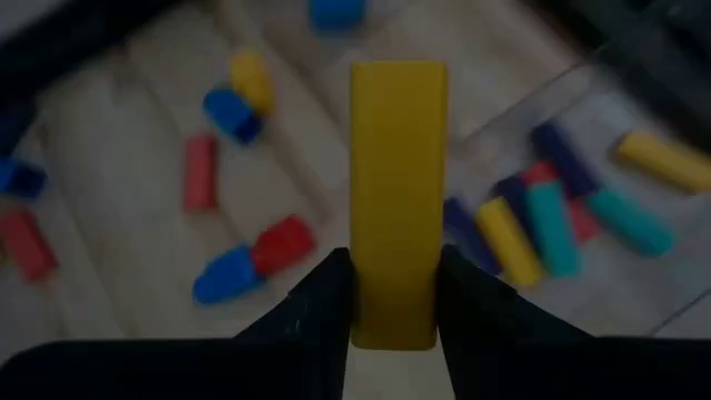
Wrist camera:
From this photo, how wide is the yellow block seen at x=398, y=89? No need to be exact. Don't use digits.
One inch.
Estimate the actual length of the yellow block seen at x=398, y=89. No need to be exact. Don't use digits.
Three inches.
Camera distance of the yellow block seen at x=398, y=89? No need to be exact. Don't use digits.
Three inches.
